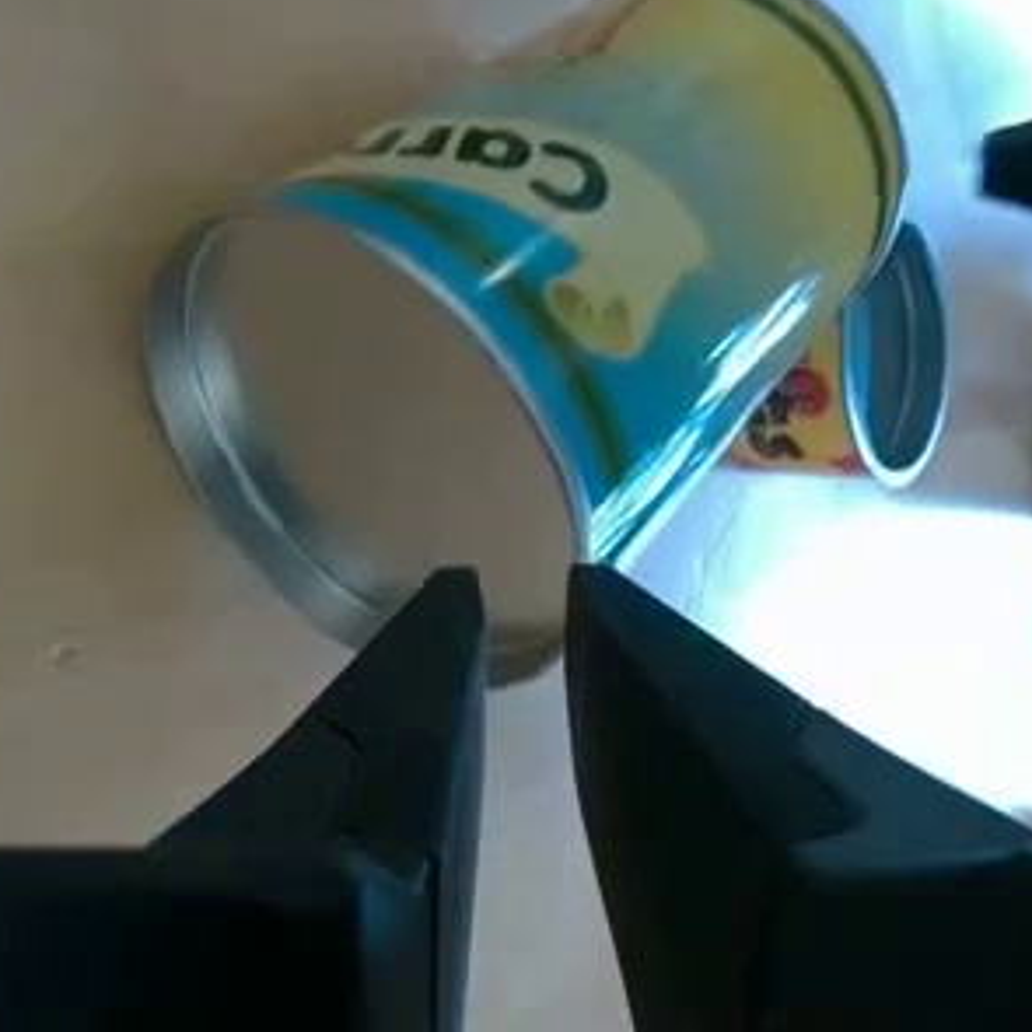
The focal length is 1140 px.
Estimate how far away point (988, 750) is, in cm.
43.4
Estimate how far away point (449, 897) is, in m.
0.069
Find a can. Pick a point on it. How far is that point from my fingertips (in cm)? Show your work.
Where the fingertips would meet: pixel (509, 615), depth ≈ 11.0 cm
Can: pixel (477, 337), depth ≈ 11.3 cm
Forward = object depth − fingertip depth = 11.3 − 11.0 = 0.3 cm
Right of the fingertips ≈ -0.3 cm
Down from the fingertips ≈ -2.7 cm
Total distance = √(forward² + right² + down²) = √(0.3² + (-0.3)² + (-2.7)²) = 2.7 cm
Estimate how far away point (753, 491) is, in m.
0.286
